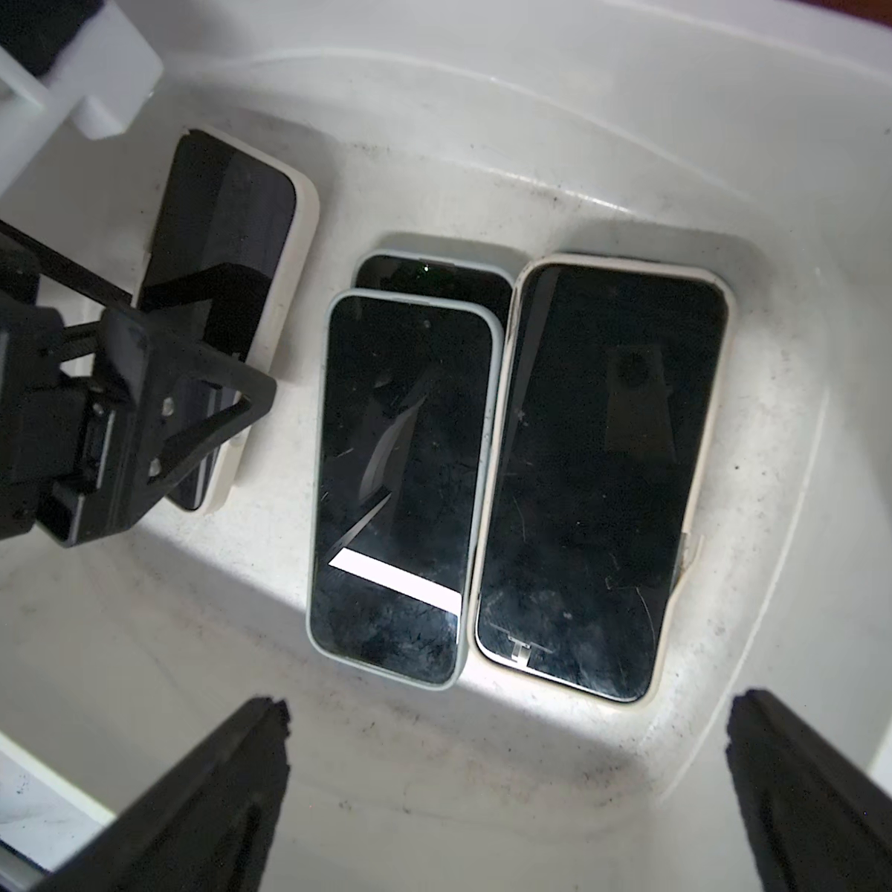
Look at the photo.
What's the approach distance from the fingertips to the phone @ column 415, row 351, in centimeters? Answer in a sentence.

Counting only the direction the gripper points, the phone @ column 415, row 351 is ahead of the jaw tips by 13.3cm.

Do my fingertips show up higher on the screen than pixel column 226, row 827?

Yes.

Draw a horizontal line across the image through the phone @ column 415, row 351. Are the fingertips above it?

No.

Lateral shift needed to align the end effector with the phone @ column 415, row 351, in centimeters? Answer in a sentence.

To line the gripper up with the phone @ column 415, row 351, it needs to move 3.7cm to the left.

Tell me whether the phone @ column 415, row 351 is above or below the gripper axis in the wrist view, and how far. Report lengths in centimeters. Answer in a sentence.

In the wrist view, the vertical jog that puts the tool tip in line with the phone @ column 415, row 351 is 2.7cm up.

